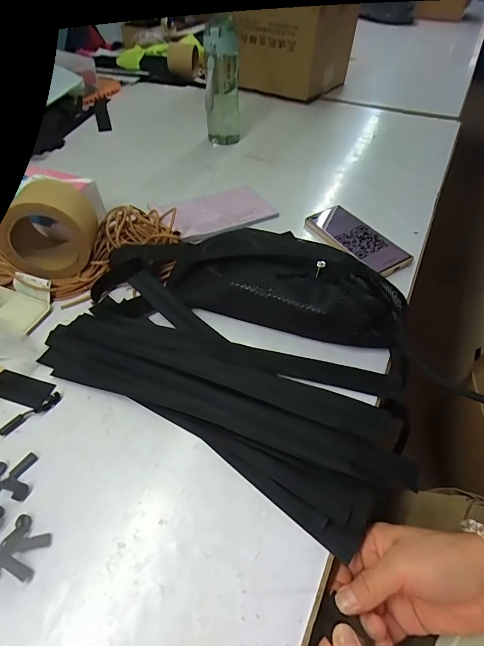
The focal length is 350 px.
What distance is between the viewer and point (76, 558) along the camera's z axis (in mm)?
277

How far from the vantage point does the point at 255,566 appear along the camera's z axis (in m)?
0.276

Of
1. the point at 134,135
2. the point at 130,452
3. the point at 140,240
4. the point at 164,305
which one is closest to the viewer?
the point at 130,452

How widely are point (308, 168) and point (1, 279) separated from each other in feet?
1.847

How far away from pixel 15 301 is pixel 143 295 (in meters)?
0.162

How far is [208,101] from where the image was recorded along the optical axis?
0.701 metres

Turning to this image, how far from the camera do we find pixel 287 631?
25.0 centimetres

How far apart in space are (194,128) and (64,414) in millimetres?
789

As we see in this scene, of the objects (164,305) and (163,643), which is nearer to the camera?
(163,643)

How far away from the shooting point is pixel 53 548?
0.922 feet

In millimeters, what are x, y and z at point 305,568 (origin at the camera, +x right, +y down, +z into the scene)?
(50, 193, 275)

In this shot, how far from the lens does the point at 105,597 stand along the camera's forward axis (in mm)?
261

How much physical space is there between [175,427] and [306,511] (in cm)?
14.2

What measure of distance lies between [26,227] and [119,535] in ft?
1.304

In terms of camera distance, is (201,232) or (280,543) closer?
(280,543)

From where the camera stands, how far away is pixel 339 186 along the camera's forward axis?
0.657 meters

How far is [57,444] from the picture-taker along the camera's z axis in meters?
0.336

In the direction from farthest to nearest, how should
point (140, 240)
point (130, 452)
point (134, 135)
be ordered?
point (134, 135) → point (140, 240) → point (130, 452)

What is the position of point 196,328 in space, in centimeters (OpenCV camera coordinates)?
(-5.5, 0.6, 42.2)

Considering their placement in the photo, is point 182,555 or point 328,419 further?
point 328,419

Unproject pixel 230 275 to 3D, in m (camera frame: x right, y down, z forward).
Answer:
(-0.014, -0.059, 0.427)

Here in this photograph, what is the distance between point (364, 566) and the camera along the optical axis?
29.5 centimetres

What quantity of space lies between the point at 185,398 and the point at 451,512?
13.29 inches
